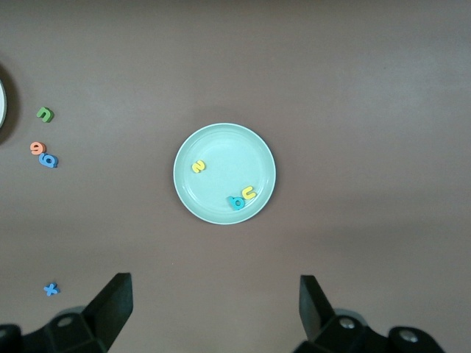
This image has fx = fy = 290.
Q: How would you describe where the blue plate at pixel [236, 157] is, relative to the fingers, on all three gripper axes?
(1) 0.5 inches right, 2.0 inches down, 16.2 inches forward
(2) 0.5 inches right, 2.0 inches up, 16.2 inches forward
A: (2)
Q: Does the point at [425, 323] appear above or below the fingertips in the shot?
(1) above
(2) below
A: (2)
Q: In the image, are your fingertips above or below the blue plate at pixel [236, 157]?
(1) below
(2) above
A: (1)
